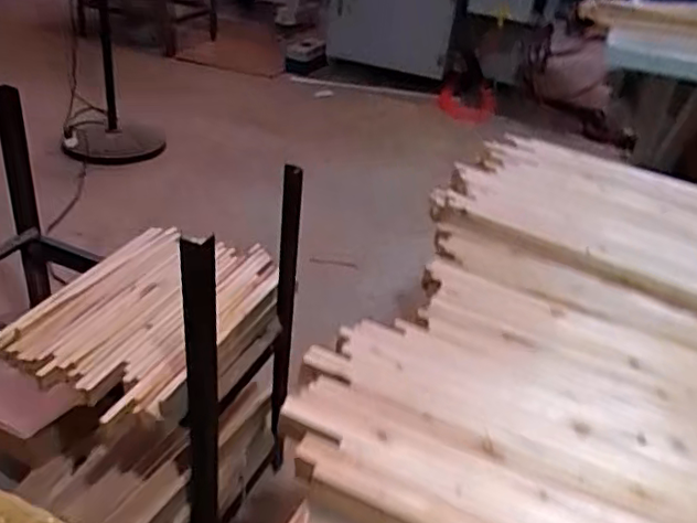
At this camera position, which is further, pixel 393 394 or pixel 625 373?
pixel 625 373

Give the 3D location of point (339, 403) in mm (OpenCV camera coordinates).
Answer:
(-11, 169, 782)

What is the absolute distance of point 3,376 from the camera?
1.83 meters

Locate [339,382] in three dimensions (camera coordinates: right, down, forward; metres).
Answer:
(-0.012, 0.150, 0.813)

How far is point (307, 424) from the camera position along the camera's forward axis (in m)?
0.74

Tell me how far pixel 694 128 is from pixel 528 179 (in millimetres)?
1092

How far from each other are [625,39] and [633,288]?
1.08 meters

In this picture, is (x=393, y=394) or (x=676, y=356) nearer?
(x=393, y=394)

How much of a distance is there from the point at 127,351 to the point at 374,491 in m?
0.71

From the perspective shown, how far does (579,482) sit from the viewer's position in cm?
72.2

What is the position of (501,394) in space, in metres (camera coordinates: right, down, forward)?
(0.193, 0.169, 0.832)

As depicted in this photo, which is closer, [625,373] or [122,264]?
[625,373]

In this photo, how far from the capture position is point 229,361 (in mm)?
1313

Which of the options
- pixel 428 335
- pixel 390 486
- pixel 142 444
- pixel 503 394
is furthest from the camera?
pixel 142 444

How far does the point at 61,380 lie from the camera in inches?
45.87

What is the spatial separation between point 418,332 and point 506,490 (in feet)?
0.89

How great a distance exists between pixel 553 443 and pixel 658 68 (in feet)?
4.90

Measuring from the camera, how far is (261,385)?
1.56 m

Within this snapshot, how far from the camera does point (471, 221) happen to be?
118.3 cm

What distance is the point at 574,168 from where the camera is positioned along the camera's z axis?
1433 millimetres

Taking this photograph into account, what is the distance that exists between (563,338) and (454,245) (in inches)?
10.65

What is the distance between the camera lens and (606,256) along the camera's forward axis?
3.611ft

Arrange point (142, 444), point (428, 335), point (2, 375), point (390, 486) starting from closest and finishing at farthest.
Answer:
point (390, 486) < point (428, 335) < point (142, 444) < point (2, 375)
